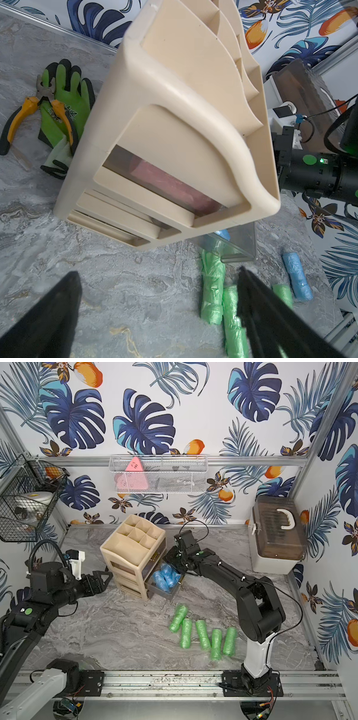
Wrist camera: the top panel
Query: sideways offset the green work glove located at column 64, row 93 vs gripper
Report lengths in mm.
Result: To be in line with the green work glove located at column 64, row 93, the fingertips should slide 181 mm left.
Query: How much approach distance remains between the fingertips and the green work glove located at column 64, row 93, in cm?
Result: The remaining forward travel before the fingers are even with the green work glove located at column 64, row 93 is 33.4 cm.
